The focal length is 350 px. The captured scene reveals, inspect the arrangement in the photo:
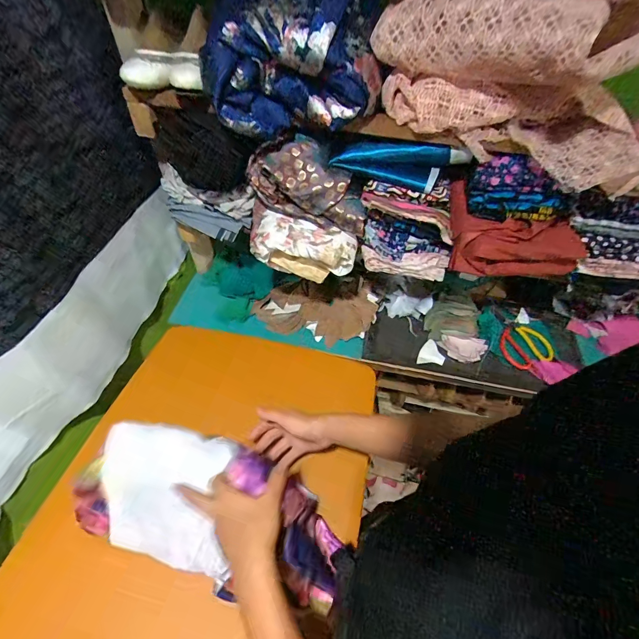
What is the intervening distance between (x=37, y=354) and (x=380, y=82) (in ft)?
2.575

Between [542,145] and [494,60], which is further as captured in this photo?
[542,145]

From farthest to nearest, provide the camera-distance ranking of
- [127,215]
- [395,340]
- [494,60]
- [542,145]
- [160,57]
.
1. [395,340]
2. [127,215]
3. [160,57]
4. [542,145]
5. [494,60]

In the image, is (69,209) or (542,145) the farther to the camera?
(69,209)

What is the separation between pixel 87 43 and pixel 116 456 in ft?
2.215

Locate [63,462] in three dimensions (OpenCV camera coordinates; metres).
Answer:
(-0.535, 0.299, 0.735)

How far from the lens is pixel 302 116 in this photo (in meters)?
0.567

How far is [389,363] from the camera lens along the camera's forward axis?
867mm

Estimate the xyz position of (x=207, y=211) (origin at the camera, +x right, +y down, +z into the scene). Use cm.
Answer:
(-24.0, -23.1, 75.5)

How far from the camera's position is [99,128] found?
2.183ft

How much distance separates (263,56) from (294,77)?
50 millimetres

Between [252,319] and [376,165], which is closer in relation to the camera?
[376,165]

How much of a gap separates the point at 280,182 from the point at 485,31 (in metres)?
0.352

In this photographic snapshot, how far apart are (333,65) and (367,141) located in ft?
0.443

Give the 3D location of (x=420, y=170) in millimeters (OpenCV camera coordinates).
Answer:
(185, -272, 643)

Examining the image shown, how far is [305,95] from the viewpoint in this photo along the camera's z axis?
0.537 meters

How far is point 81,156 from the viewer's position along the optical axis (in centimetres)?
65.0

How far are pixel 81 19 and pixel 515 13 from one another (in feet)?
2.165

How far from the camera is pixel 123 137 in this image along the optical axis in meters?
0.704

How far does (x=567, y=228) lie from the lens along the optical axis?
62.7 cm

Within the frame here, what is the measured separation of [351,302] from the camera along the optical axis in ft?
3.104

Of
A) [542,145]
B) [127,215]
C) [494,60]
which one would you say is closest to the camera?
[494,60]

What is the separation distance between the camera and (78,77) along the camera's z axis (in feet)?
1.992
